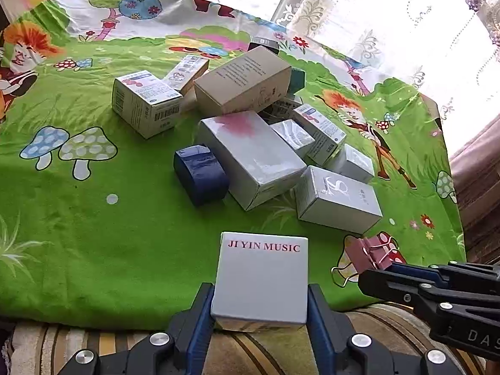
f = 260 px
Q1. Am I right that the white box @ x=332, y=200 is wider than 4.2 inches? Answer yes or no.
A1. No

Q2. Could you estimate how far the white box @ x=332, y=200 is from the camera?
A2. 226 millimetres

